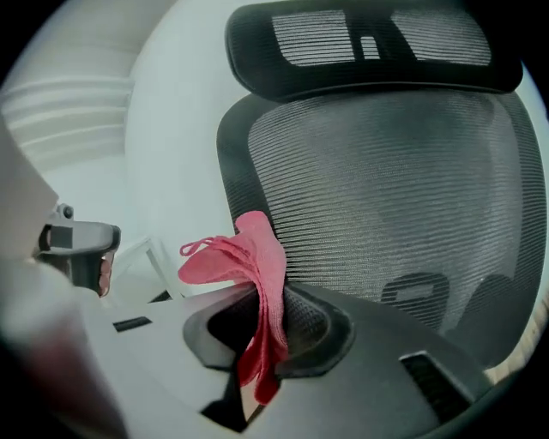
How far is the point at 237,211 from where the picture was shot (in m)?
0.155

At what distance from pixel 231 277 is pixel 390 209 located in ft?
0.493

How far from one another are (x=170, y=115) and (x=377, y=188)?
66.1cm

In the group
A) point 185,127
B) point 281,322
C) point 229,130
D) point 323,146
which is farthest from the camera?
point 185,127

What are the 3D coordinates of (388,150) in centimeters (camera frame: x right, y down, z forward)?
(10.4, -6.1, 8.8)

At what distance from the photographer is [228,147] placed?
167 millimetres

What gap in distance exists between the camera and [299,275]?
13.5 centimetres

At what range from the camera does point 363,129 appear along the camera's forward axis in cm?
9.6

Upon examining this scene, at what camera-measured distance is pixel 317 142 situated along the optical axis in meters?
0.121

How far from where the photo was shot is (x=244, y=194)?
0.527 ft

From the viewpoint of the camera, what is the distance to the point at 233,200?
159 mm

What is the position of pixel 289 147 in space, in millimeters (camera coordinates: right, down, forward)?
(18, -81, 138)

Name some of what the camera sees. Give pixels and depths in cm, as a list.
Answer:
- cloth (258, 261): 9.3 cm

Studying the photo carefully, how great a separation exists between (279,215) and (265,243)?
0.058m

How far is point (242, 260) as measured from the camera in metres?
0.098

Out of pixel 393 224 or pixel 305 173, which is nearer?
pixel 393 224

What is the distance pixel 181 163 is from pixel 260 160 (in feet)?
1.139
